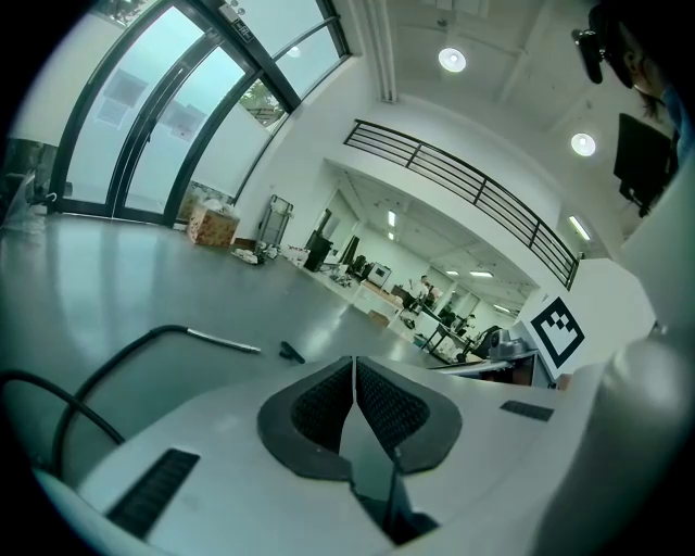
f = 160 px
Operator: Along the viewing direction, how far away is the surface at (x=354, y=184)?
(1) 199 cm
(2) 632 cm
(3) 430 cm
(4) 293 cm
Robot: (3) 430 cm
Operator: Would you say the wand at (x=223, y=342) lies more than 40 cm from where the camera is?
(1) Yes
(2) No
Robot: (1) Yes
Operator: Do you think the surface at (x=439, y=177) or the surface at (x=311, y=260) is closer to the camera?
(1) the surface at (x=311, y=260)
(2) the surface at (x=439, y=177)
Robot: (2) the surface at (x=439, y=177)
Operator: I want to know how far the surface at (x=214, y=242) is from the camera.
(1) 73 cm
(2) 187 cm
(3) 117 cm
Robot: (2) 187 cm
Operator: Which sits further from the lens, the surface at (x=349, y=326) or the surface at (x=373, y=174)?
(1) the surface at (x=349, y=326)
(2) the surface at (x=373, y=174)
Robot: (2) the surface at (x=373, y=174)
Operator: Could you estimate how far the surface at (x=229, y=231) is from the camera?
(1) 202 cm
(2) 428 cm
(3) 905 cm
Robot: (1) 202 cm
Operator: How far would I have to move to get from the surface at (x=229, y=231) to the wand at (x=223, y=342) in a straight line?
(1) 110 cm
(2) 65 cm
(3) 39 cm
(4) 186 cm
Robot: (4) 186 cm
